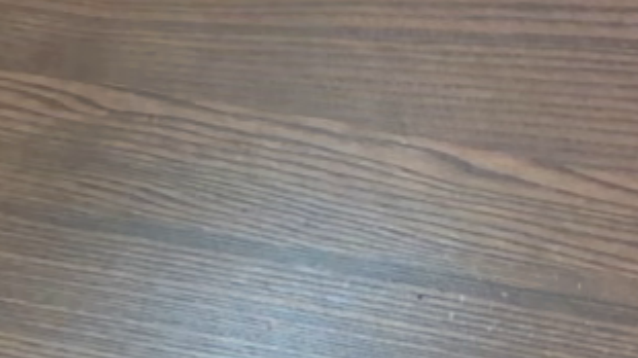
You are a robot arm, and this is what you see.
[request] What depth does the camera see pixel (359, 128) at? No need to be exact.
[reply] roughly 37 centimetres
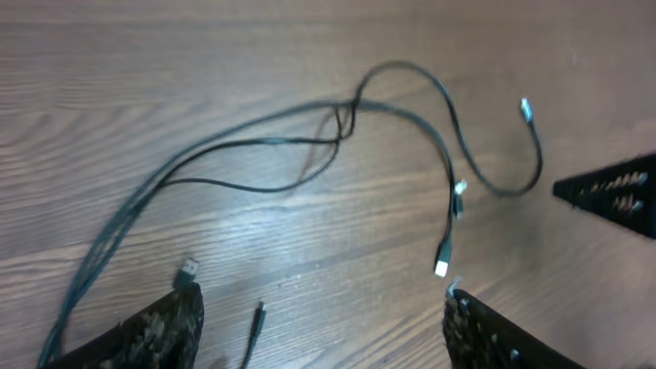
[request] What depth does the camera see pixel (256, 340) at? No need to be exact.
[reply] roughly 32 centimetres
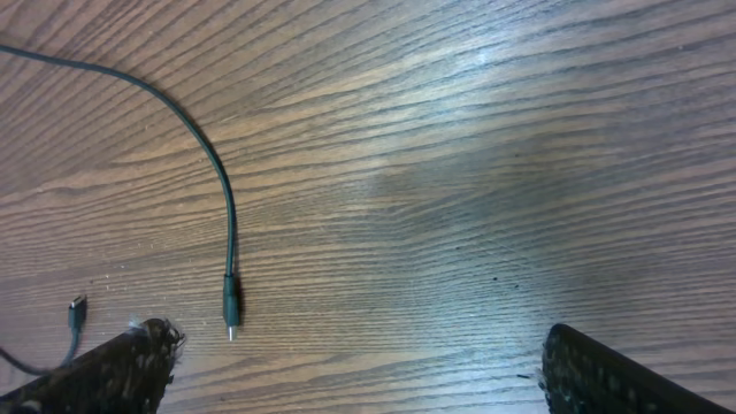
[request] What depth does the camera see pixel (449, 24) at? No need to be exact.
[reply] roughly 17 centimetres
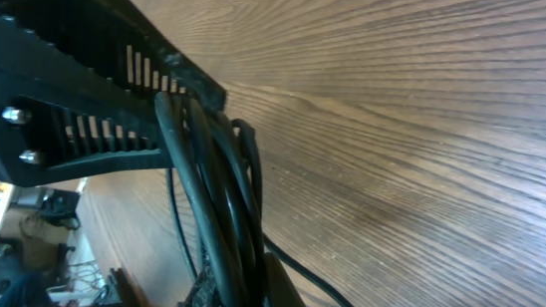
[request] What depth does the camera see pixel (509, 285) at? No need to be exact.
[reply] roughly 19 centimetres
